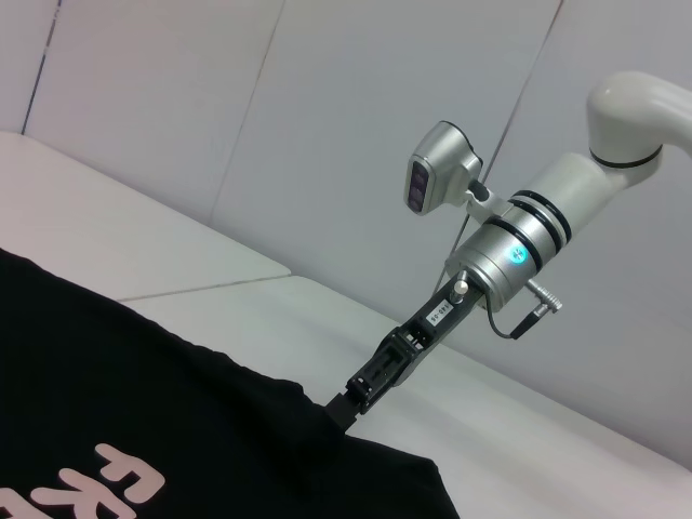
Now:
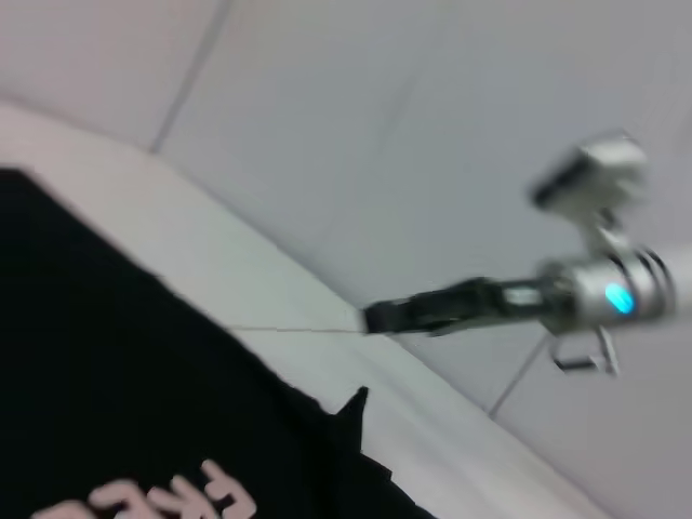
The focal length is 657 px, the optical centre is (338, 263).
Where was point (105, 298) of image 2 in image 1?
out of view
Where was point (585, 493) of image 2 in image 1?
[521, 383]
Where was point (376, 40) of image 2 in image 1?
out of view
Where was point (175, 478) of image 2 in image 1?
[62, 472]
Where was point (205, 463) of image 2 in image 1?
[98, 447]
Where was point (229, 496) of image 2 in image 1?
[131, 475]
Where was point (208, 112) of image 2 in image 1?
[65, 84]
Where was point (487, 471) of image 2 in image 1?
[420, 385]
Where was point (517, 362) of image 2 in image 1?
[434, 274]
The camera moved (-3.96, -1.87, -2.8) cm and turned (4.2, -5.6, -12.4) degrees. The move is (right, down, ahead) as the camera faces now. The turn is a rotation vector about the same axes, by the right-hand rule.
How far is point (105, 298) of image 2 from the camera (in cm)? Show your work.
In image 1: out of view, so can't triangulate
Estimated depth ≈ 53.8 cm
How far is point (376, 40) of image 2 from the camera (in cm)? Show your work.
In image 1: out of view, so can't triangulate
Estimated depth ≈ 97.2 cm
